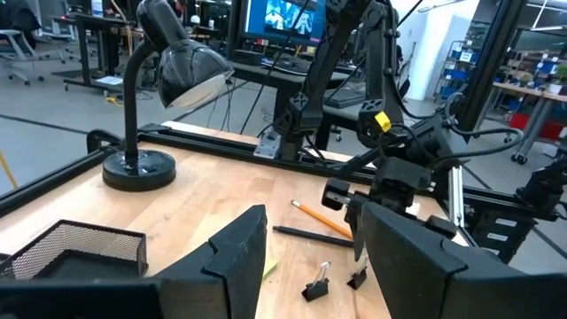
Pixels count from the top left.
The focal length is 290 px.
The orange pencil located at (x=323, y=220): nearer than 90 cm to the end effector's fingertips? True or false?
True
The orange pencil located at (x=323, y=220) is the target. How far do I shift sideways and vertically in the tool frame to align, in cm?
right 5.6 and down 21.6
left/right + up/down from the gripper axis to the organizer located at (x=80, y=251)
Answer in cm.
left 26.3 and down 16.6
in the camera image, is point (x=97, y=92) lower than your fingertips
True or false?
False
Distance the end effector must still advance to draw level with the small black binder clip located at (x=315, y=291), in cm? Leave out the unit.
18.6
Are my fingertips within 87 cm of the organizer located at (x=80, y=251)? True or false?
True
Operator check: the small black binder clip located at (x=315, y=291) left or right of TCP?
right
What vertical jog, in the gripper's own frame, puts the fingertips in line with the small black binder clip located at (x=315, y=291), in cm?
down 21.9
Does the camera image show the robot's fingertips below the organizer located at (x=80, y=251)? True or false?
False
